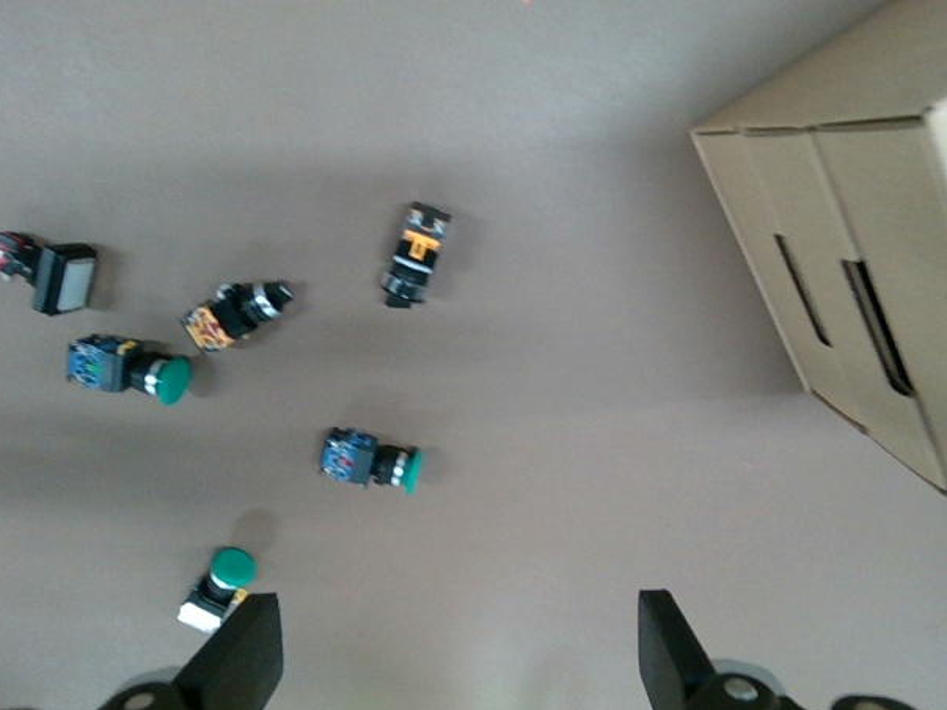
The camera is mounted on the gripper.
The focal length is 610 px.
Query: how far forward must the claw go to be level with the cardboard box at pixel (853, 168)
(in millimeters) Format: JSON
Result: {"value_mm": 113}
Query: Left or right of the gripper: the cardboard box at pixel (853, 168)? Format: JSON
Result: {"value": "right"}
